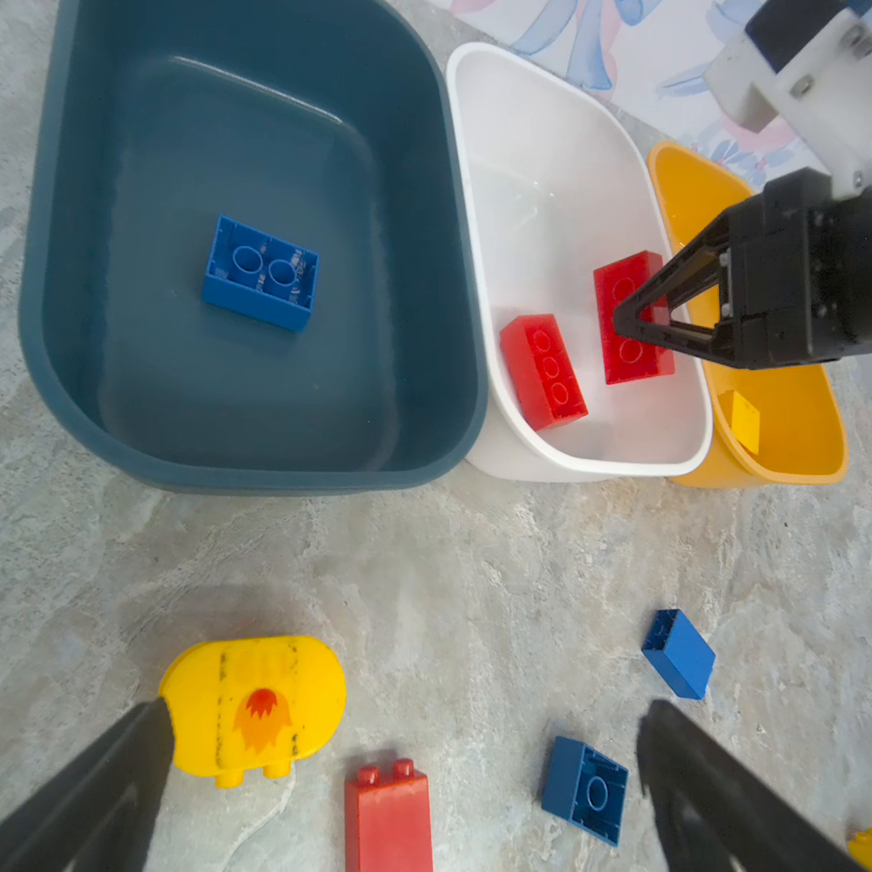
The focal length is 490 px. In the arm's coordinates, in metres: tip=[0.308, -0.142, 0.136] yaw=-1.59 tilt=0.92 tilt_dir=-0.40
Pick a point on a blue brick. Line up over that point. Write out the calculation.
Blue brick: pixel (586, 782)
Where the gripper would land: (281, 694)
Offset right in the image ~ 0.152 m
Offset up in the image ~ -0.043 m
Image right, in the arm's axes = (cos(yaw), sin(yaw)) = (cos(-1.59), sin(-1.59)) = (-0.019, -1.000)
Image up, in the arm's axes = (-sin(yaw), cos(yaw)) = (1.000, -0.019)
Move = offset right * image right + offset up * image up = 0.152 * (-0.019, -1.000) + (-0.043) * (1.000, -0.019) = (-0.046, -0.151) m
New position = tip + move = (0.308, -0.142) + (-0.046, -0.151) = (0.262, -0.293) m
Length of the move = sqrt((-0.046)**2 + (-0.151)**2) = 0.158 m
Lined up to begin with (within 0.02 m)? 0.158 >= 0.02, so no
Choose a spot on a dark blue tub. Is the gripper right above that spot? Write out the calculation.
Dark blue tub: pixel (257, 113)
Where the gripper would land: (281, 694)
Offset right in the image ~ -0.032 m
Offset up in the image ~ 0.272 m
Image right, in the arm's axes = (cos(yaw), sin(yaw)) = (cos(-1.59), sin(-1.59)) = (-0.019, -1.000)
Image up, in the arm's axes = (-sin(yaw), cos(yaw)) = (1.000, -0.019)
Move = offset right * image right + offset up * image up = -0.032 * (-0.019, -1.000) + 0.272 * (1.000, -0.019) = (0.273, 0.027) m
New position = tip + move = (0.308, -0.142) + (0.273, 0.027) = (0.581, -0.115) m
Length of the move = sqrt(0.273**2 + 0.027**2) = 0.274 m
Lined up (within 0.02 m)? 0.274 >= 0.02, so no
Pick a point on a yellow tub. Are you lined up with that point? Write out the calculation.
Yellow tub: pixel (804, 455)
Where the gripper would land: (281, 694)
Offset right in the image ~ 0.383 m
Offset up in the image ~ 0.139 m
Image right, in the arm's axes = (cos(yaw), sin(yaw)) = (cos(-1.59), sin(-1.59)) = (-0.019, -1.000)
Image up, in the arm's axes = (-sin(yaw), cos(yaw)) = (1.000, -0.019)
Move = offset right * image right + offset up * image up = 0.383 * (-0.019, -1.000) + 0.139 * (1.000, -0.019) = (0.132, -0.386) m
New position = tip + move = (0.308, -0.142) + (0.132, -0.386) = (0.440, -0.528) m
Length of the move = sqrt(0.132**2 + (-0.386)**2) = 0.408 m
Lined up (within 0.02 m)? 0.408 >= 0.02, so no
